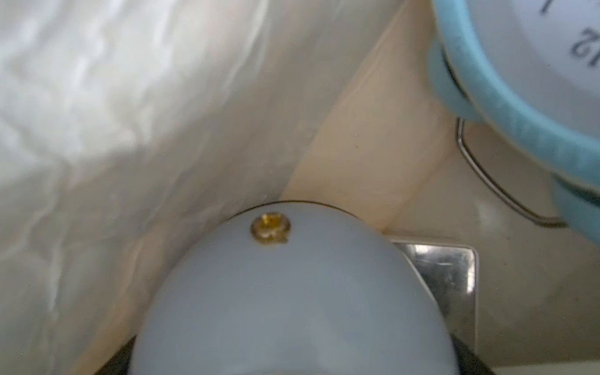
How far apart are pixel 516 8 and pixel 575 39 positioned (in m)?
0.011

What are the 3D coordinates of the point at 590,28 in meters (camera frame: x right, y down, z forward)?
(0.048, -0.024, 0.049)

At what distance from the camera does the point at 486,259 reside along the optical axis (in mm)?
129

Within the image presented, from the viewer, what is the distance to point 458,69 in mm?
64

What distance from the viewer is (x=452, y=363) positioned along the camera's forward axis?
73 mm

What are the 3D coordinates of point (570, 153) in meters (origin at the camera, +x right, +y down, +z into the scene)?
(0.046, -0.005, 0.052)

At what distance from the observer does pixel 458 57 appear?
2.47 inches

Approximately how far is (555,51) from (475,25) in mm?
14

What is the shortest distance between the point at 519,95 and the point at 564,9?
14 mm

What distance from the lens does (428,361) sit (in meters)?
0.066

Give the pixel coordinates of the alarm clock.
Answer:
(293,312)

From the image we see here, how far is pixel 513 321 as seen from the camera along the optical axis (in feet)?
0.413

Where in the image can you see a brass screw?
(271,228)

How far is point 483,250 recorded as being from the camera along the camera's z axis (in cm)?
12.9

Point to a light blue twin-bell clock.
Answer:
(595, 38)

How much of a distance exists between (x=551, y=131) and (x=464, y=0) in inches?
1.12

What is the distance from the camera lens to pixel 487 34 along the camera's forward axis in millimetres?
59
